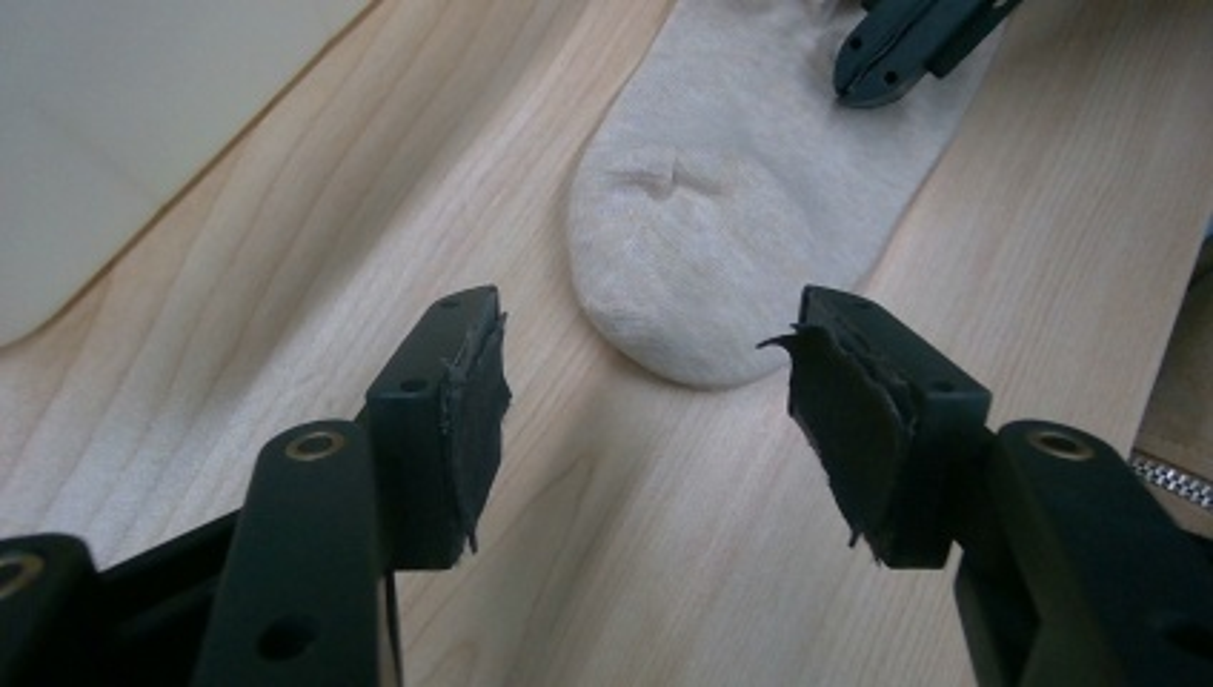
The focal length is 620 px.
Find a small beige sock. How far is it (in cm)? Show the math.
Pixel: (748, 181)
Opposite edges: (627, 88), (881, 242)
Size in pixels = sqrt((881 - 627)^2 + (242 - 88)^2) = 297 px
Physical size: about 8.2 cm
Depth = focal length * physical size / size in pixels = 620 * 8.2 / 297 = 17.1 cm
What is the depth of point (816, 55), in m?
0.181
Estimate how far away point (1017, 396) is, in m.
0.166
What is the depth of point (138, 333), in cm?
13.8
